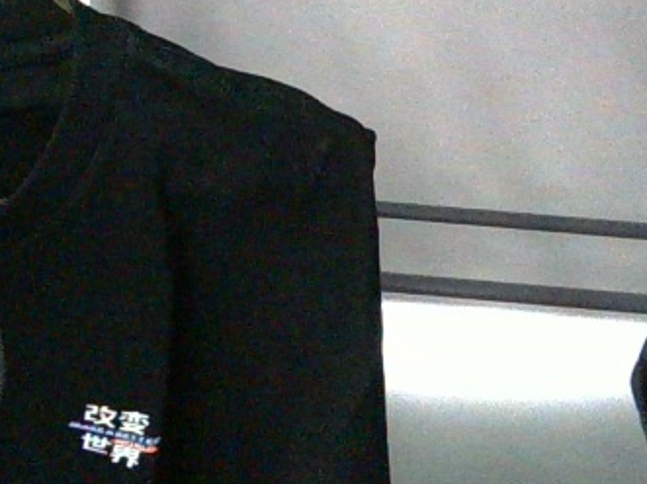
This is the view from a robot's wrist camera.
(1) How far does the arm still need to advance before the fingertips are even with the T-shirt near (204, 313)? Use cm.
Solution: It's 19.0 cm.
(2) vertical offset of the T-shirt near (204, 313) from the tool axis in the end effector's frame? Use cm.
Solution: You'd move 14.2 cm down.
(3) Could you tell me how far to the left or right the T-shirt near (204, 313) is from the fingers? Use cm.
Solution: From here, 2.5 cm to the left.
